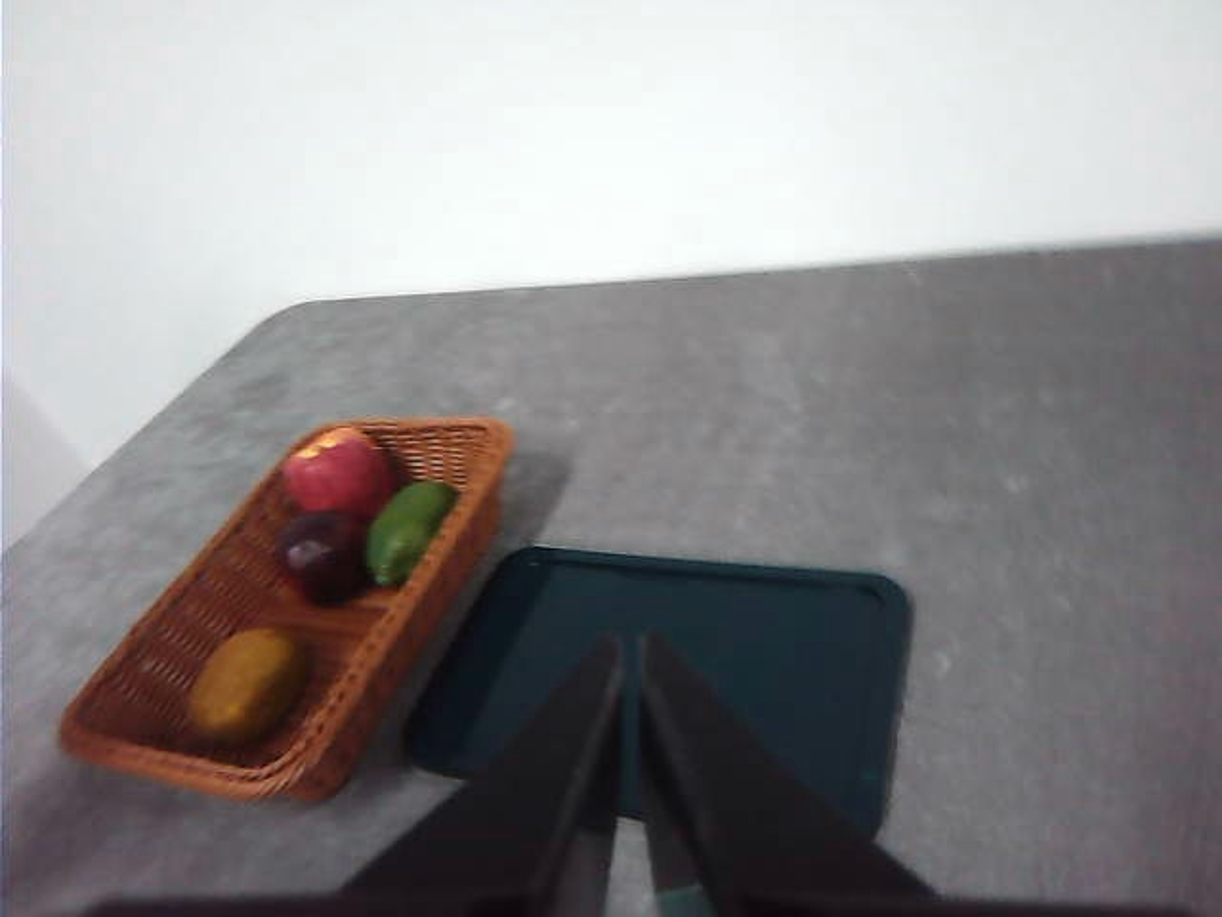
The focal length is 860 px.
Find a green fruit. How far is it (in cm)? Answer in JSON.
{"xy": [405, 526], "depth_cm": 55.7}
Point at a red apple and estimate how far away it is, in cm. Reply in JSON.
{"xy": [340, 472], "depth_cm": 60.7}
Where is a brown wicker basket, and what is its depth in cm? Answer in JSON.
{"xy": [125, 721], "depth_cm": 52.5}
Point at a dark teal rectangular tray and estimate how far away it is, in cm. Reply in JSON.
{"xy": [799, 650], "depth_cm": 47.0}
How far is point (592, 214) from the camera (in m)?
0.833
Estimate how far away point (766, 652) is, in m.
0.475
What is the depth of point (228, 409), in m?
0.880
